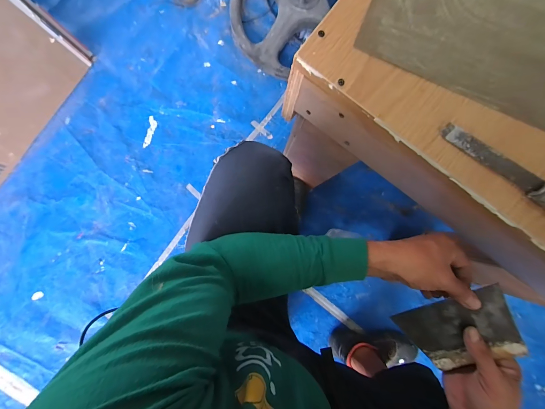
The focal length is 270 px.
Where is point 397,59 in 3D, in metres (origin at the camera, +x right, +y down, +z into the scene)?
(0.137, -0.158, 0.290)

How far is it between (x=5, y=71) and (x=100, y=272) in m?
0.621

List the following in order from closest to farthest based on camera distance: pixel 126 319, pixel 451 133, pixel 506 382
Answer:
1. pixel 126 319
2. pixel 451 133
3. pixel 506 382

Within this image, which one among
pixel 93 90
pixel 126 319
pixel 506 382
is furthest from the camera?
pixel 93 90

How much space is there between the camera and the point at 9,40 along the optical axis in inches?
28.00

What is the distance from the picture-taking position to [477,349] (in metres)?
0.353

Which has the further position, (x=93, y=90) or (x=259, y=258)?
(x=93, y=90)

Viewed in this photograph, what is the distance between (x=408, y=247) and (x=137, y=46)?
41.42 inches

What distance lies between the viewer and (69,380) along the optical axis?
0.546 ft

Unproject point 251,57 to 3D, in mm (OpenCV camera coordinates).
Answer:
(-70, -503, 915)

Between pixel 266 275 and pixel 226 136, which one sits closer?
pixel 266 275

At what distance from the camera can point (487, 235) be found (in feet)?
1.151

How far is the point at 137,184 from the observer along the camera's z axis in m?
0.886

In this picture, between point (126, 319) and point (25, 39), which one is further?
point (25, 39)

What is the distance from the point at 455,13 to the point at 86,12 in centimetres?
113.3

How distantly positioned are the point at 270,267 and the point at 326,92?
0.227 m

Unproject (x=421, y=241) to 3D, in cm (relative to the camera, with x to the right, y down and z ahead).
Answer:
(19.8, 4.9, 34.9)

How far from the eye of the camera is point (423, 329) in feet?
1.315

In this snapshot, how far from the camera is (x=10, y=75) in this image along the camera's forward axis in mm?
755

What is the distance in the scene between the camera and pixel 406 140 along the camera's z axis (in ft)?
0.941

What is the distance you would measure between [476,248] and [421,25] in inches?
12.94

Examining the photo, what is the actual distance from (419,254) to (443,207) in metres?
0.080

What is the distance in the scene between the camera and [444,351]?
0.392 metres
